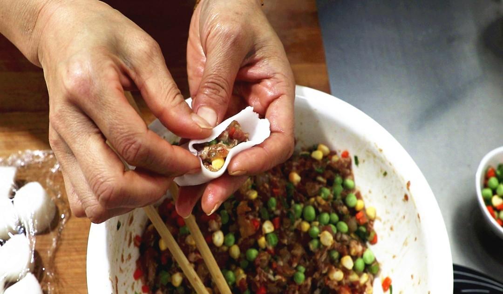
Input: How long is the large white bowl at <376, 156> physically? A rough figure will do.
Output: Around 27 cm.
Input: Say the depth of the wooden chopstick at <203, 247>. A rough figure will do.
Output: Around 41 cm.
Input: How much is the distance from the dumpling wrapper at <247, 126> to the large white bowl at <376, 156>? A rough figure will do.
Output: Around 12 cm.
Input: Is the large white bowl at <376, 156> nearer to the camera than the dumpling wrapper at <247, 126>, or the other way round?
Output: The dumpling wrapper.
